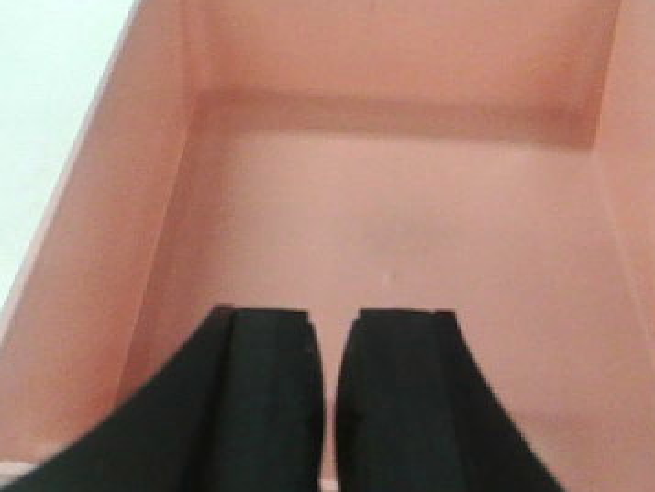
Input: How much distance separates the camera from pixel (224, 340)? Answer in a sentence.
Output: The distance from the camera to pixel (224, 340) comes out to 104 mm.
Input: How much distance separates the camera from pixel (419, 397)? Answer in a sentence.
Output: The distance from the camera to pixel (419, 397) comes out to 94 mm.
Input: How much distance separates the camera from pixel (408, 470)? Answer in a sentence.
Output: The distance from the camera to pixel (408, 470) comes out to 84 mm.
